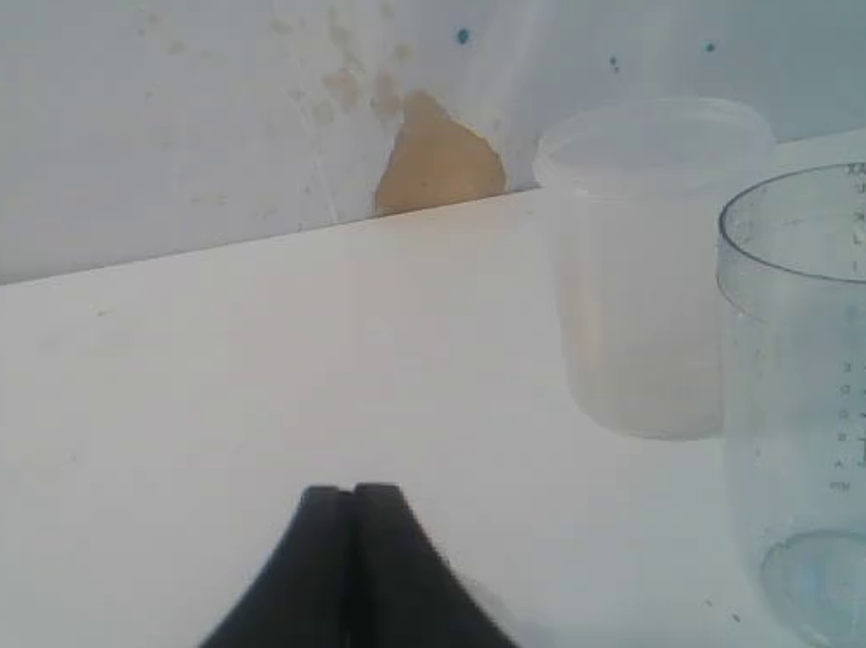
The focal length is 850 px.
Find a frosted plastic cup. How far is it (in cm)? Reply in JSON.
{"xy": [640, 175], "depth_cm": 34.6}
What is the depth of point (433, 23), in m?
0.621
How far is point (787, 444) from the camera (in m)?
0.263
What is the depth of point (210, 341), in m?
0.572
